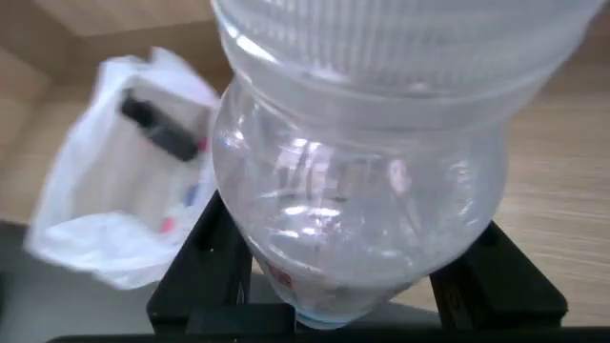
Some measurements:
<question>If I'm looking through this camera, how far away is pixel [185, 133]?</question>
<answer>Roughly 0.507 metres.</answer>
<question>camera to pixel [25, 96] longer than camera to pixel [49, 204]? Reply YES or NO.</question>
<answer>YES.</answer>
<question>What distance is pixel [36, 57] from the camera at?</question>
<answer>Roughly 0.703 metres.</answer>
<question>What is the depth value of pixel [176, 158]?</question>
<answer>Roughly 0.529 metres.</answer>
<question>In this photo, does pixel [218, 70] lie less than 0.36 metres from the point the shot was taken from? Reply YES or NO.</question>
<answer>NO.</answer>
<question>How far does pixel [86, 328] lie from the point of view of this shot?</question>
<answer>Roughly 1.096 metres.</answer>
